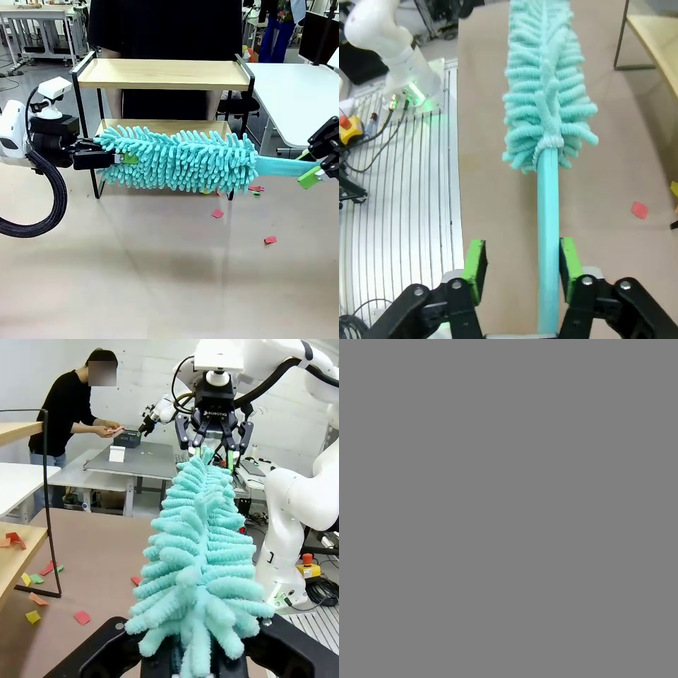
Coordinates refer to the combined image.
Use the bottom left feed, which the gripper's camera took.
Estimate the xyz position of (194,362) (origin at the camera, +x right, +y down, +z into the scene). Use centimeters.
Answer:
(3.8, -22.9, 35.6)

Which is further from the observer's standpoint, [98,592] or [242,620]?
[98,592]

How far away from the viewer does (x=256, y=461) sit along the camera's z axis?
2.379 meters

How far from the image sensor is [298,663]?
2.84 inches

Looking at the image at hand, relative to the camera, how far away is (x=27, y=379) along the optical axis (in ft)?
6.004

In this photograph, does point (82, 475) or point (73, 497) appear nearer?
point (82, 475)

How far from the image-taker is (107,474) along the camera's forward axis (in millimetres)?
2001

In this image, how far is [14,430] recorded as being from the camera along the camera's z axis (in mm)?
255

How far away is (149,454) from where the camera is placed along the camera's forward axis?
2.081 metres

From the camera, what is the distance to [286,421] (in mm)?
3050

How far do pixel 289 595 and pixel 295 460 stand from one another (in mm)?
3097

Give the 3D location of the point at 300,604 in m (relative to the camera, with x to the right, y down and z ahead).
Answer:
(0.416, 0.305, 0.703)

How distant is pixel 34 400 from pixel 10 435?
7.479ft

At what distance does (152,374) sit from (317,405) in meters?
2.276

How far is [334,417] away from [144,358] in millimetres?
2715

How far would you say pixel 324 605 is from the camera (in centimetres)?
71.7

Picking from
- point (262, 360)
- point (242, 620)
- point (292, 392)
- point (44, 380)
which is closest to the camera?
point (242, 620)
